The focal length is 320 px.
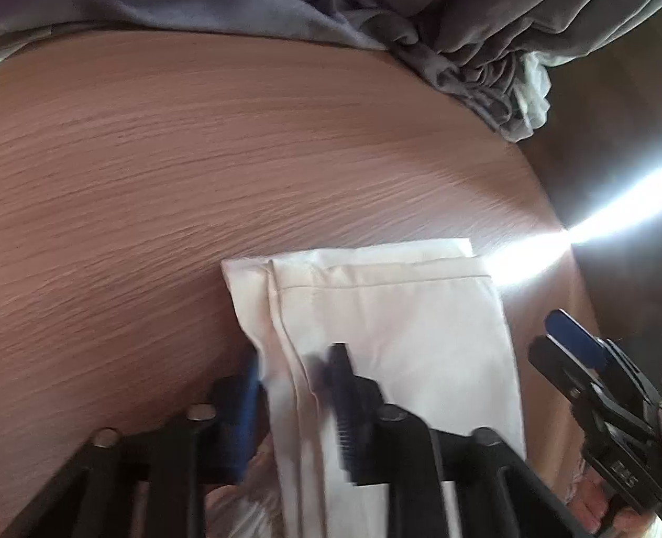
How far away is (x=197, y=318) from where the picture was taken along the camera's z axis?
12.9 centimetres

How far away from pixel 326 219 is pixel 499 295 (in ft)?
0.61

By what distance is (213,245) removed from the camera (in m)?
0.14

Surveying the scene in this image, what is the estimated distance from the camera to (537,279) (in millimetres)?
336

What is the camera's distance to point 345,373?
0.10 m

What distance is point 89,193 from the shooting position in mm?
117

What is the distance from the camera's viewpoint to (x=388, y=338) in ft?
0.49

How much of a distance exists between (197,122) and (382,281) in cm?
13.8

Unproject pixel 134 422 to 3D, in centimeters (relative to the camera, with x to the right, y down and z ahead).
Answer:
(-7.6, 6.2, 9.9)

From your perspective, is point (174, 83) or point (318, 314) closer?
point (318, 314)

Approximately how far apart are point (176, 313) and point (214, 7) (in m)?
0.24

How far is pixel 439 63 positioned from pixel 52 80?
435mm

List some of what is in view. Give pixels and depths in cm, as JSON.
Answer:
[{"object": "desk", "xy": [88, 208], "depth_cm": 11.5}]

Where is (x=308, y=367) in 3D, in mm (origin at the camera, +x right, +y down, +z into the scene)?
(-9, 39, 123)

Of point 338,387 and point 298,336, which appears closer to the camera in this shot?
point 338,387

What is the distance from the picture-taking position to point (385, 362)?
0.15 metres

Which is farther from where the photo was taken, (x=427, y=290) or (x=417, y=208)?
(x=417, y=208)

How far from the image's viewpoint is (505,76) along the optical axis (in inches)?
15.24
